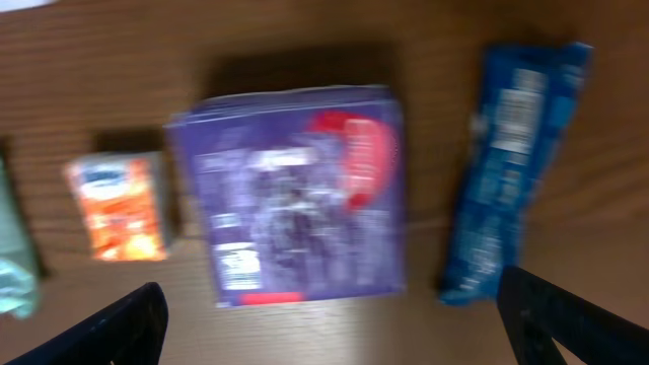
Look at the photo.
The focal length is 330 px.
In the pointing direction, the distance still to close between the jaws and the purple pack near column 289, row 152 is 9 cm.
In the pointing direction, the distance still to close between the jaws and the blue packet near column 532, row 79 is 13 cm.
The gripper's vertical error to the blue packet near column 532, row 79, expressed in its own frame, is 5 cm up.
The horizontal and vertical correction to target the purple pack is 2 cm left and 1 cm up.
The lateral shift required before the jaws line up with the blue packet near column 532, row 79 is 12 cm right.
